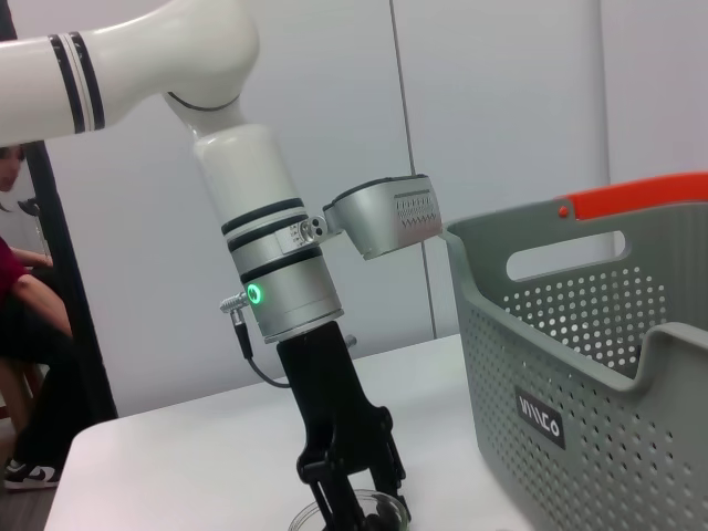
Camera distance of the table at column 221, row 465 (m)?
About 0.600 meters.
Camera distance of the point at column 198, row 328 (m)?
About 0.778 meters.
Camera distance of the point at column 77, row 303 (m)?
About 0.785 meters.
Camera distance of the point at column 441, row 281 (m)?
About 0.824 meters.
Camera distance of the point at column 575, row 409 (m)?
About 0.351 meters.
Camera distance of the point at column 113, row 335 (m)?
About 0.763 meters.
